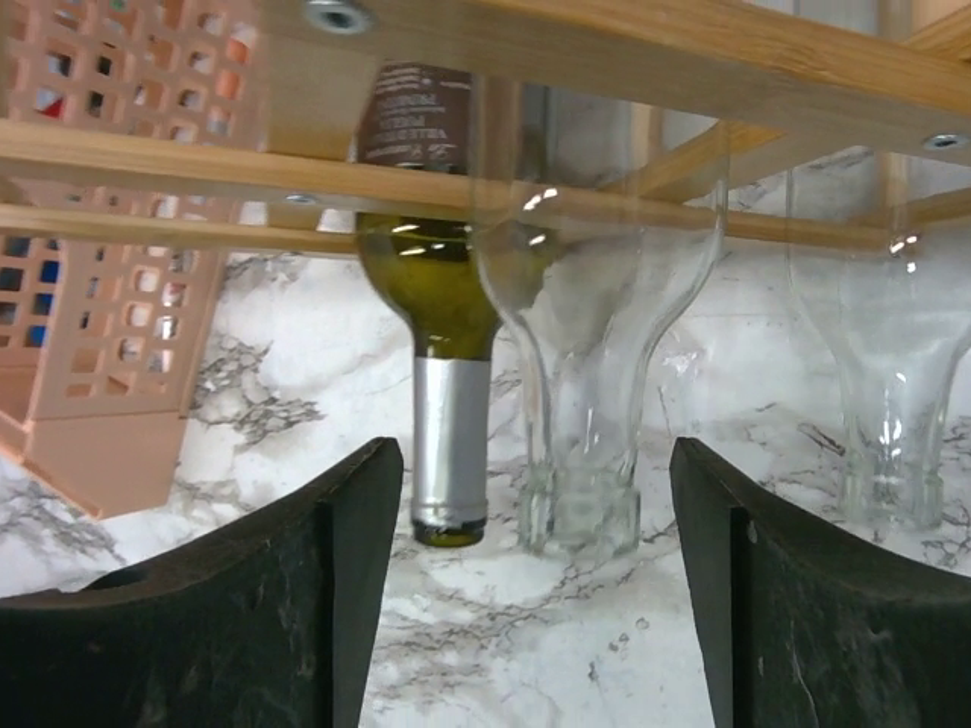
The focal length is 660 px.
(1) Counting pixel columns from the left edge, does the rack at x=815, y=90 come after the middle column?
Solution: yes
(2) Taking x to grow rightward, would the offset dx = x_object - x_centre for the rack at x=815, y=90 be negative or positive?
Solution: positive
